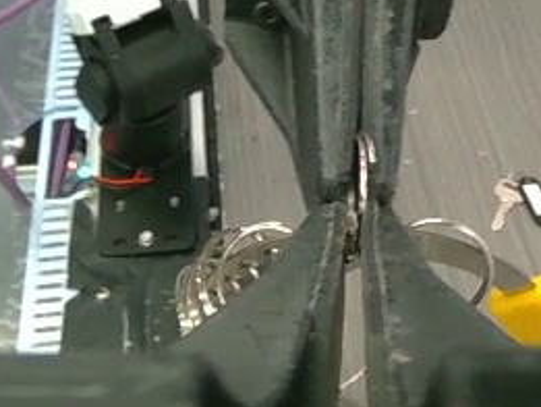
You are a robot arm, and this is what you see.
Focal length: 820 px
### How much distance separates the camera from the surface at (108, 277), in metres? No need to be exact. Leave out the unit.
0.59

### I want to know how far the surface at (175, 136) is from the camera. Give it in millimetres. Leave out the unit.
622

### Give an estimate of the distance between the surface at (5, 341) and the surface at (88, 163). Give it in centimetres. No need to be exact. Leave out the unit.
15

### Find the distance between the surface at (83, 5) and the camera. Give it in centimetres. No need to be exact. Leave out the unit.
51

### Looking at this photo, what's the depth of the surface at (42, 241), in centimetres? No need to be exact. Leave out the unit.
61

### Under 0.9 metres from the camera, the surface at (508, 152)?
yes

